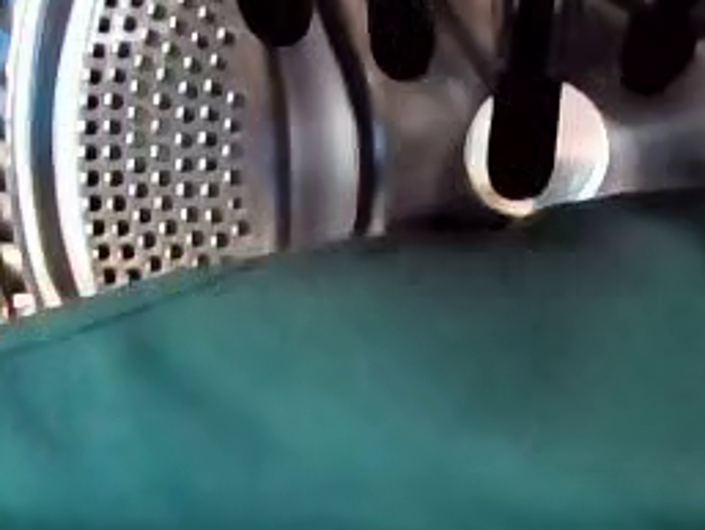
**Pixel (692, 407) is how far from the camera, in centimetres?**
9

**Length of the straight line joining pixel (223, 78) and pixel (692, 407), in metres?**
0.44

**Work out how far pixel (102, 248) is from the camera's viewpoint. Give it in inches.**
20

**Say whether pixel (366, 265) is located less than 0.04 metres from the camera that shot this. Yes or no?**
No.

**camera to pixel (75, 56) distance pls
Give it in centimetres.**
48

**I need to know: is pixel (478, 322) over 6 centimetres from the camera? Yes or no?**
Yes.

